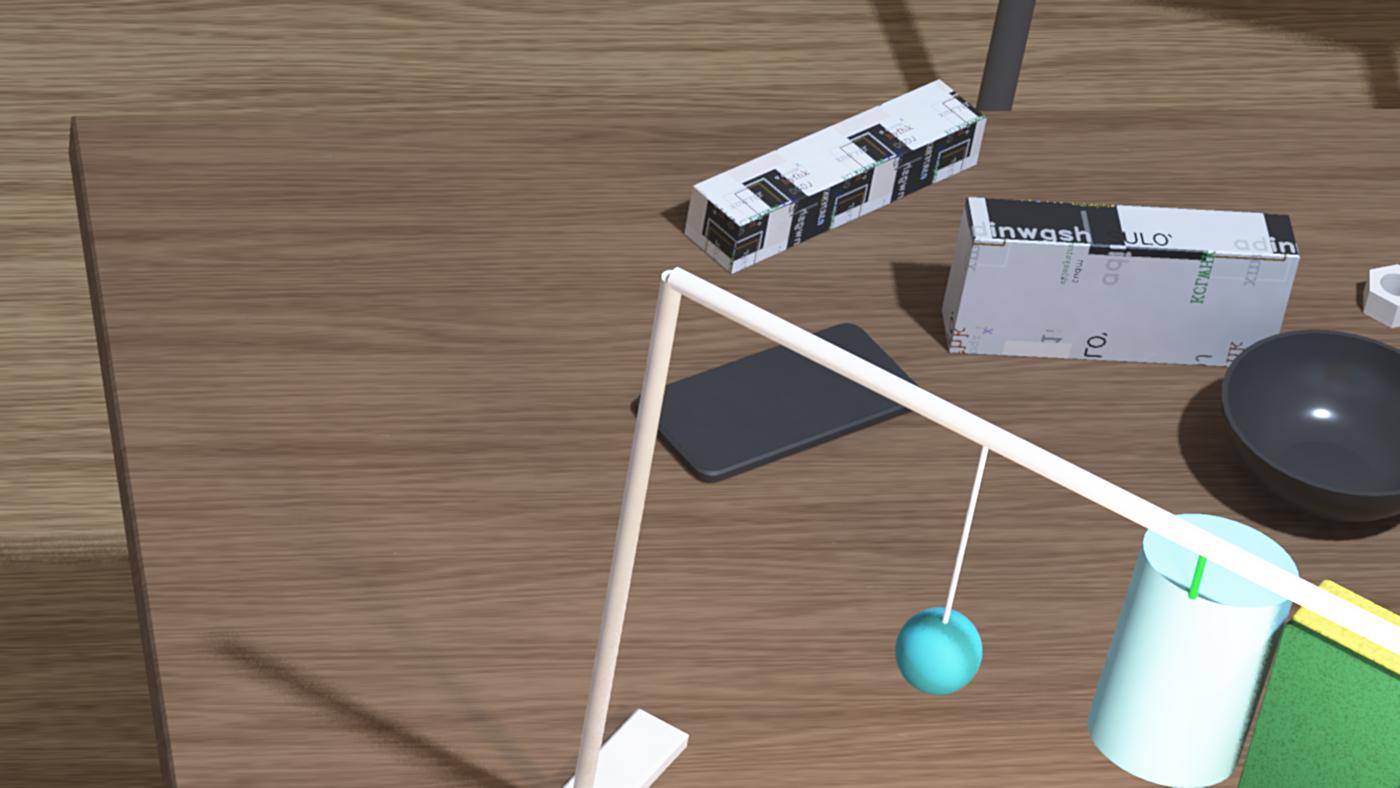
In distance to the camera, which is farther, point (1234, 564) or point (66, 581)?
point (66, 581)

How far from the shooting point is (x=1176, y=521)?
2.34 metres

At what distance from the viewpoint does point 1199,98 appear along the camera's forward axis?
443.3 cm

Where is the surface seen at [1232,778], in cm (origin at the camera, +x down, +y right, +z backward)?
(19.6, 27.1, -274.5)

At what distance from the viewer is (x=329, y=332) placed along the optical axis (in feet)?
9.54

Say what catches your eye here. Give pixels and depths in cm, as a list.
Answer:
- mug (1188, 660): 237.4 cm
- ball (938, 651): 244.1 cm

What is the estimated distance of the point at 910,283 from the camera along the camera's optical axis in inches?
118.46

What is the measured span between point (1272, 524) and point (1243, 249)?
15.5 centimetres

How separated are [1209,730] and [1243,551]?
0.10 meters

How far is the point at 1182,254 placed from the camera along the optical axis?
2.93 m

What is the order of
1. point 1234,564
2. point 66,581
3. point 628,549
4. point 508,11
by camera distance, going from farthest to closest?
point 508,11 → point 66,581 → point 628,549 → point 1234,564

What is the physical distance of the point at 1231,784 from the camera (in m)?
2.74

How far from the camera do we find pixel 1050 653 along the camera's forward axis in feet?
9.17

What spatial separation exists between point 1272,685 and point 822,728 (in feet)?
1.37

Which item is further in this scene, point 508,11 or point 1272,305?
point 508,11

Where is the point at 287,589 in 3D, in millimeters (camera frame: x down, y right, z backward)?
(100, -211, -2753)

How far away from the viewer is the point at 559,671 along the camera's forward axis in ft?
8.97

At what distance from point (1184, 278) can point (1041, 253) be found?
83 millimetres
